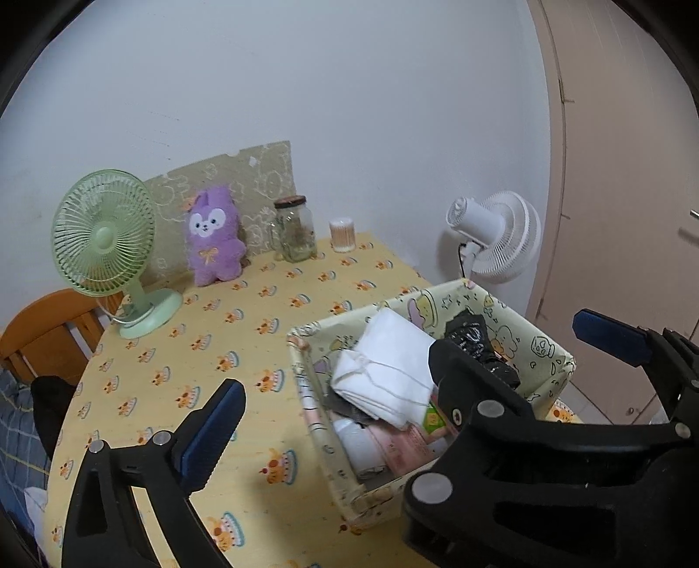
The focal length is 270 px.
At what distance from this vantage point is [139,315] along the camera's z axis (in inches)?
16.70

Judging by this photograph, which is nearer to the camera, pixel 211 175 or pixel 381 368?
pixel 381 368

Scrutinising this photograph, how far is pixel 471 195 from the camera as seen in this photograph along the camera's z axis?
2.624 feet

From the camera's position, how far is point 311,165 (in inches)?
23.69

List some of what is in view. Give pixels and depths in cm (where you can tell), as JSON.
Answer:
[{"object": "glass jar", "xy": [297, 230]}, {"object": "purple plush toy", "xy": [214, 236], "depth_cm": 51.1}, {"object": "tabletop", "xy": [261, 315], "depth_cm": 42.6}, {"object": "patterned board", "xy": [258, 174], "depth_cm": 56.8}, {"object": "fabric bin", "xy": [542, 385]}, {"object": "green fan", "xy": [104, 236]}]

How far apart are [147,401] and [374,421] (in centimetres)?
31.0

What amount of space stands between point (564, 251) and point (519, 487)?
1243 mm

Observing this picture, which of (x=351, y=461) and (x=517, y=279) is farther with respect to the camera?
(x=517, y=279)

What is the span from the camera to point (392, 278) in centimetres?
48.3

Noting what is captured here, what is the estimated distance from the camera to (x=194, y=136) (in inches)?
18.00

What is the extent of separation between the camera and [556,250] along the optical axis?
3.001 ft

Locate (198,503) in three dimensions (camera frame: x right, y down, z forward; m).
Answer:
(-0.145, 0.186, 0.170)

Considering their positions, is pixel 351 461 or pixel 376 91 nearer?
pixel 351 461

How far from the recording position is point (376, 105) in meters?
0.564

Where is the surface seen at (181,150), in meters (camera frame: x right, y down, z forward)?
(-0.405, -0.368, 0.461)

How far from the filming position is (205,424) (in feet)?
0.242

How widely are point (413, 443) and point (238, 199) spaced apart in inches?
24.72

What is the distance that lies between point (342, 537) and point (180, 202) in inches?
27.73
